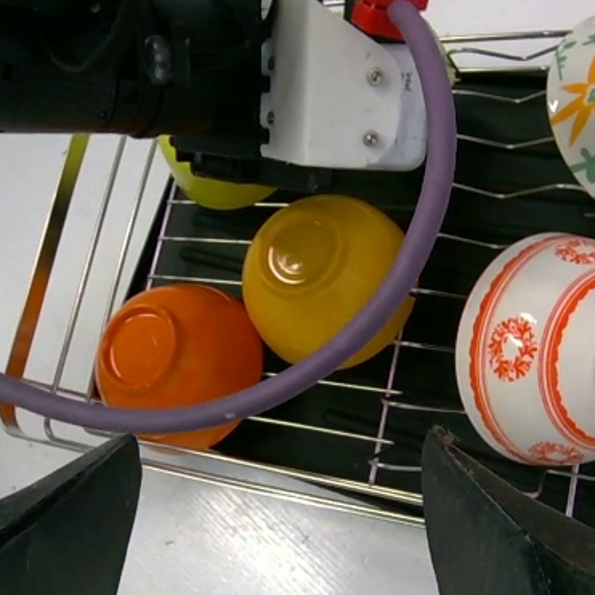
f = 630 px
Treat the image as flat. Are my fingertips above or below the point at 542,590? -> Above
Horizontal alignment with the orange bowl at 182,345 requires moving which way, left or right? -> Left
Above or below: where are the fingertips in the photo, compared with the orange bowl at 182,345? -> Below
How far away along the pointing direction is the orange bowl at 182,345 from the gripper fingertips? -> 17.4 cm
